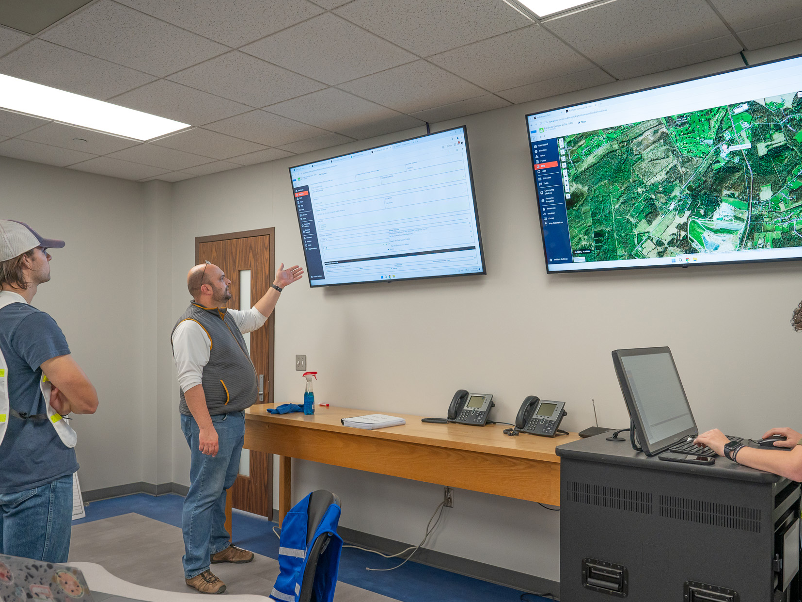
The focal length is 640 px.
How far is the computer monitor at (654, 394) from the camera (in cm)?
210.4
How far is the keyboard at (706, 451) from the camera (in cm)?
199.1
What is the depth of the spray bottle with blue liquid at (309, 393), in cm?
402.7
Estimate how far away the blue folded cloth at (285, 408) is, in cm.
409.4
